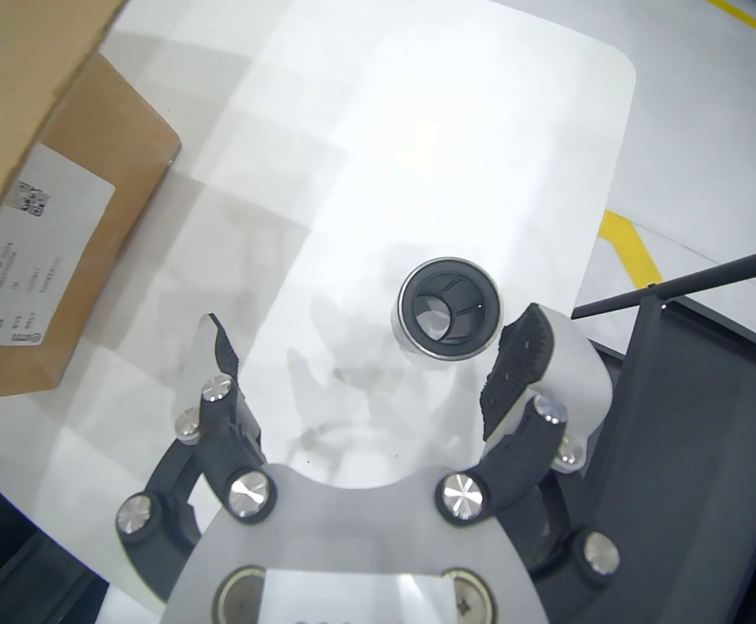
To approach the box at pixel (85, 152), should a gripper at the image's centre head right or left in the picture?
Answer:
left
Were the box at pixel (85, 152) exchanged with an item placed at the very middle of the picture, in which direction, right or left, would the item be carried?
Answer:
left
